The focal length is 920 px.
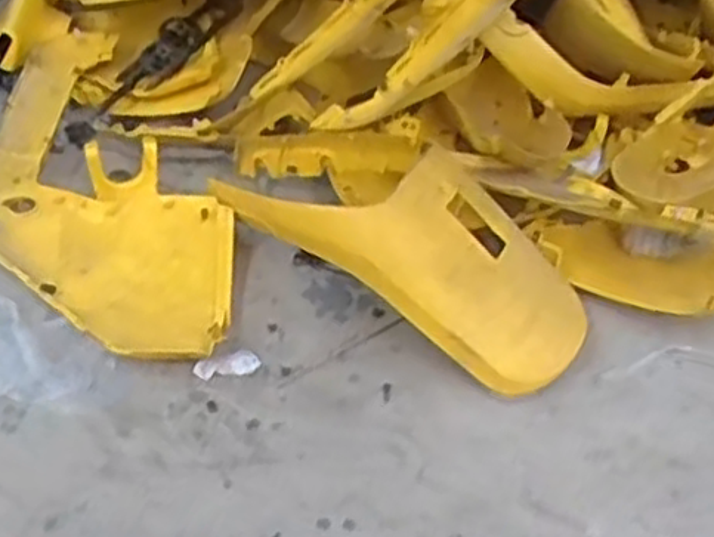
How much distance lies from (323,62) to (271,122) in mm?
150

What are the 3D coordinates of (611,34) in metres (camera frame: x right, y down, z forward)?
(0.418, -0.379, 1.603)

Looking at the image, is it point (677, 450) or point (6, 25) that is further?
point (6, 25)

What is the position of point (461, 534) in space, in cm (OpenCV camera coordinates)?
(12.5, 31.8, 107.3)

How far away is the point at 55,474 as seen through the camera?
1053 millimetres

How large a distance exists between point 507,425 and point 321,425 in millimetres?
246

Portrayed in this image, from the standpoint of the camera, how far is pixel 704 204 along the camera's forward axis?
1555mm

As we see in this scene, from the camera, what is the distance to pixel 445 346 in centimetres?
122.9

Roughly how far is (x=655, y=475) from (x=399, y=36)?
85.7cm

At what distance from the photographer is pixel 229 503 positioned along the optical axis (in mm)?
1050

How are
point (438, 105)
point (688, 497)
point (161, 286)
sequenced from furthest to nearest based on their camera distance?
point (438, 105) → point (161, 286) → point (688, 497)

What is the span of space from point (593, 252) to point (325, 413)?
0.544 meters

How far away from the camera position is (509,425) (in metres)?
1.205

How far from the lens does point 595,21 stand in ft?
5.356

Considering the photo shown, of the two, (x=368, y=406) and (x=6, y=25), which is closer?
(x=368, y=406)

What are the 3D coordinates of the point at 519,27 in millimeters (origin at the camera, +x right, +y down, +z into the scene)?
(266, -392, 1596)

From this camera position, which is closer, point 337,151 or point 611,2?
point 337,151

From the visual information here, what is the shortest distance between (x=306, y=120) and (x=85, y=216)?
1.488 ft

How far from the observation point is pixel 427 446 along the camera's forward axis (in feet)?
3.825

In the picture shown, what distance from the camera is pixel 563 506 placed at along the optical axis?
1.116 metres

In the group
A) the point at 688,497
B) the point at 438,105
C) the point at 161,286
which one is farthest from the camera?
the point at 438,105

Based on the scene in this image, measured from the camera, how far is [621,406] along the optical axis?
4.122 feet

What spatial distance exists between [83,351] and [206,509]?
30.3cm
